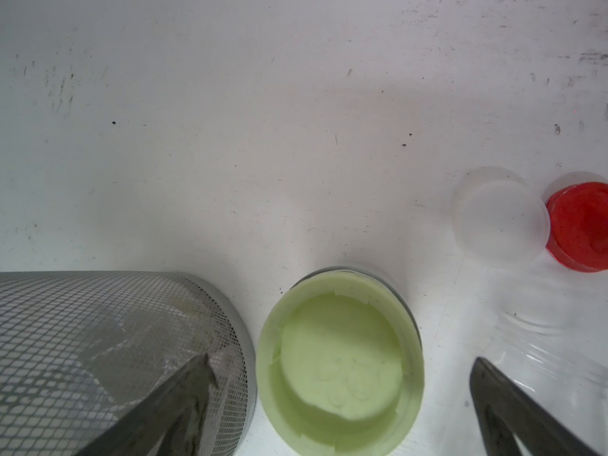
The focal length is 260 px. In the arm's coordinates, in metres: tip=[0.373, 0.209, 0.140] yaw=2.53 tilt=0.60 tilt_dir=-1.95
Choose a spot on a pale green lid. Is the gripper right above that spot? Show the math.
Pale green lid: pixel (339, 363)
Going straight down, the gripper lands at: (348, 346)
Error right in the picture ≈ -0.005 m
Error up in the picture ≈ -0.008 m
Picture right, in the arm's axes = (cos(yaw), sin(yaw)) = (cos(2.53), sin(2.53)) = (-0.819, 0.574)
Picture up, in the arm's axes = (-sin(yaw), cos(yaw)) = (-0.574, -0.819)
Move = error right × picture right + error up × picture up = -0.005 × (-0.819, 0.574) + (-0.008) × (-0.574, -0.819) = (0.009, 0.004) m
Goal = tip + move = (0.373, 0.209) + (0.009, 0.004) = (0.382, 0.213) m
Distance to move = √(0.009² + 0.004²) = 0.010 m
Lined up (within 0.02 m)? 0.010 < 0.02, so yes
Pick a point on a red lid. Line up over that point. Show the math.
Red lid: pixel (593, 227)
Going straight down, the gripper lands at: (348, 346)
Error right in the picture ≈ 0.176 m
Error up in the picture ≈ 0.062 m
Picture right, in the arm's axes = (cos(yaw), sin(yaw)) = (cos(2.53), sin(2.53)) = (-0.819, 0.574)
Picture up, in the arm's axes = (-sin(yaw), cos(yaw)) = (-0.574, -0.819)
Move = error right × picture right + error up × picture up = 0.176 × (-0.819, 0.574) + 0.062 × (-0.574, -0.819) = (-0.180, 0.050) m
Goal = tip + move = (0.373, 0.209) + (-0.180, 0.050) = (0.193, 0.259) m
Distance to move = √((-0.180)² + 0.050²) = 0.187 m
Lined up to begin with (within 0.02 m)? 0.187 ≥ 0.02, so no
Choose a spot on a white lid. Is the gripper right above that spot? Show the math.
White lid: pixel (501, 219)
Going straight down, the gripper lands at: (348, 346)
Error right in the picture ≈ 0.114 m
Error up in the picture ≈ 0.070 m
Picture right, in the arm's axes = (cos(yaw), sin(yaw)) = (cos(2.53), sin(2.53)) = (-0.819, 0.574)
Picture up, in the arm's axes = (-sin(yaw), cos(yaw)) = (-0.574, -0.819)
Move = error right × picture right + error up × picture up = 0.114 × (-0.819, 0.574) + 0.070 × (-0.574, -0.819) = (-0.134, 0.008) m
Goal = tip + move = (0.373, 0.209) + (-0.134, 0.008) = (0.239, 0.217) m
Distance to move = √((-0.134)² + 0.008²) = 0.134 m
Lined up (within 0.02 m)? 0.134 ≥ 0.02, so no
